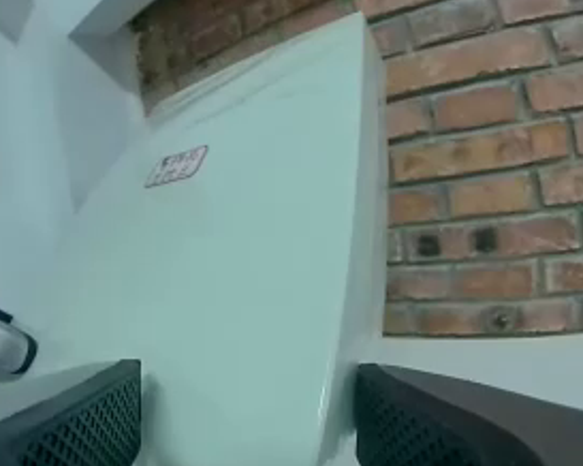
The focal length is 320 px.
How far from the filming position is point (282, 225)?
0.358 ft

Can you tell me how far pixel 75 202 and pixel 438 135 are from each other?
0.60m

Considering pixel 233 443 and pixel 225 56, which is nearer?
pixel 233 443

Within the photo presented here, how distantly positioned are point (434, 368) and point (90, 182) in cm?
64.6

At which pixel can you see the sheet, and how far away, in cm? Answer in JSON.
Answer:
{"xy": [238, 298], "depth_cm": 10.3}

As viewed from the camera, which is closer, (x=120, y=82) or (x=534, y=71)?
(x=534, y=71)

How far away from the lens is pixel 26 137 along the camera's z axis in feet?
1.60

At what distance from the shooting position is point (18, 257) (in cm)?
46.9

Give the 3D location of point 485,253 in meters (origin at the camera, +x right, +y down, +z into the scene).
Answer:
(0.262, 0.031, 0.410)

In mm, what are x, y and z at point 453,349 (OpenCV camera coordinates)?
(236, 170, 441)

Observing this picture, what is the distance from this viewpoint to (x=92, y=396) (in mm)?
69

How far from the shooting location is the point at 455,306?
0.45 meters

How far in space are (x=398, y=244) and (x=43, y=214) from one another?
60.8 centimetres

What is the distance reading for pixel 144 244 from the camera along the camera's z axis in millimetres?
129

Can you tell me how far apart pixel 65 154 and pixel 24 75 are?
0.21 m

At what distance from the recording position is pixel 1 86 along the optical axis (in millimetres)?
456

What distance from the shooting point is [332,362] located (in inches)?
3.28

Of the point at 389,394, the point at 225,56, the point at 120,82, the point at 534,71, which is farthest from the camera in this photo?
the point at 120,82
